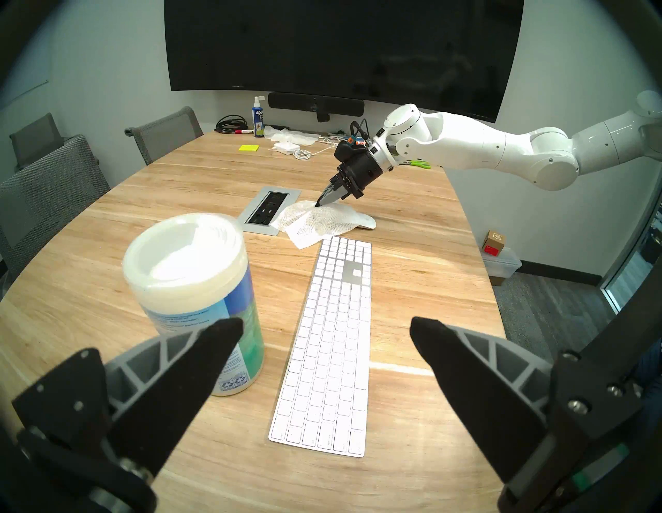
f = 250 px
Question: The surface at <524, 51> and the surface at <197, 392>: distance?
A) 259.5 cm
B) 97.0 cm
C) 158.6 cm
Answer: C

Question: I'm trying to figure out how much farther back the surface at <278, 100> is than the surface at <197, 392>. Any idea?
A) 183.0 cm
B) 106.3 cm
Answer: B

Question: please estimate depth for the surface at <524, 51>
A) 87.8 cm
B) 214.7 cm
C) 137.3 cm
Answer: A

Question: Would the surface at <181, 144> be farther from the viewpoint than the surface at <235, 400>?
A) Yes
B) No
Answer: A

